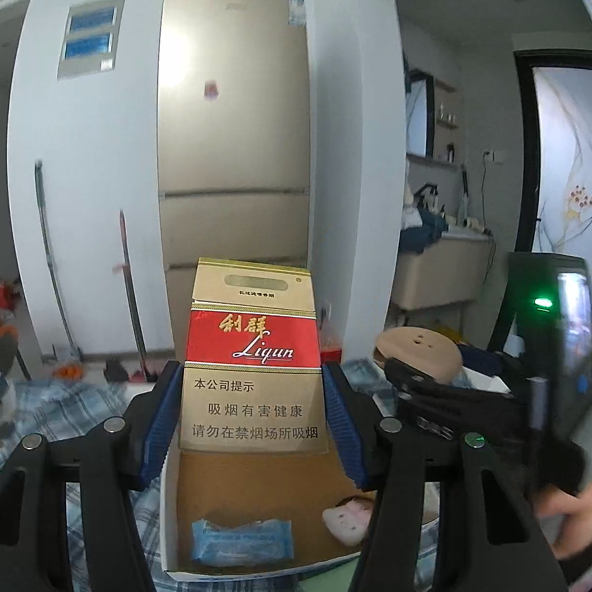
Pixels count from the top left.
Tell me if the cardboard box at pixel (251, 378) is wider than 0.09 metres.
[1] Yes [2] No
[2]
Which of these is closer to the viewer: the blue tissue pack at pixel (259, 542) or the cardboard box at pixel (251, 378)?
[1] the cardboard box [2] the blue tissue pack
[1]
